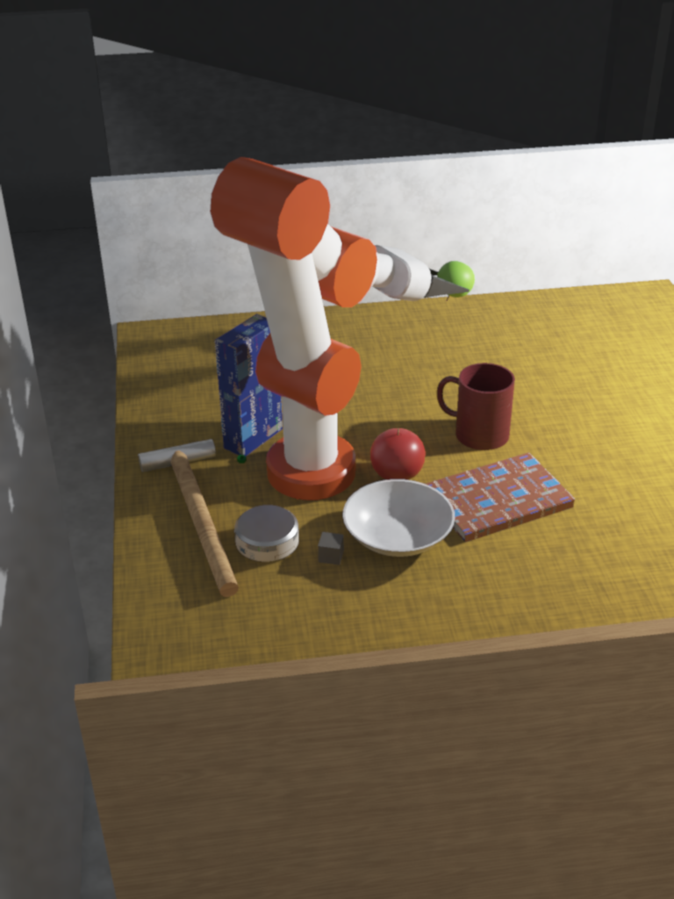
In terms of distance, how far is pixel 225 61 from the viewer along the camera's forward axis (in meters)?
5.49

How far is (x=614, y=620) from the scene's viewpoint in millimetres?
1469

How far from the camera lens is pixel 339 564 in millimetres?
1556

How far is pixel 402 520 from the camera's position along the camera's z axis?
1623mm

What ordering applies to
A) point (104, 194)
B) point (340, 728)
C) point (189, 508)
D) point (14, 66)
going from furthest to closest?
1. point (14, 66)
2. point (104, 194)
3. point (189, 508)
4. point (340, 728)

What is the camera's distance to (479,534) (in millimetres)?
1593

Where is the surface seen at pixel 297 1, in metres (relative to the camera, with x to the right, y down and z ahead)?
(-0.169, -1.939, 5.071)

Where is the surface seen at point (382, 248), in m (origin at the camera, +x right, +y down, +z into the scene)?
(0.067, -0.297, 1.725)

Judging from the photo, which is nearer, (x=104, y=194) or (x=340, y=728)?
(x=340, y=728)

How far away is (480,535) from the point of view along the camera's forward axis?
1595 millimetres

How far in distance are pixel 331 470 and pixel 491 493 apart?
22.9cm

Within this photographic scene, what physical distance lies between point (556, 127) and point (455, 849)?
3.76 m

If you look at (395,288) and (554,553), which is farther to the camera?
(395,288)

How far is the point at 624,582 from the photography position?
1524 millimetres

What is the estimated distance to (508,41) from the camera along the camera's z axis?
456.9cm

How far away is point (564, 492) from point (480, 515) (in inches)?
5.22

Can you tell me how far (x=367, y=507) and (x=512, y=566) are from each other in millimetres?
218
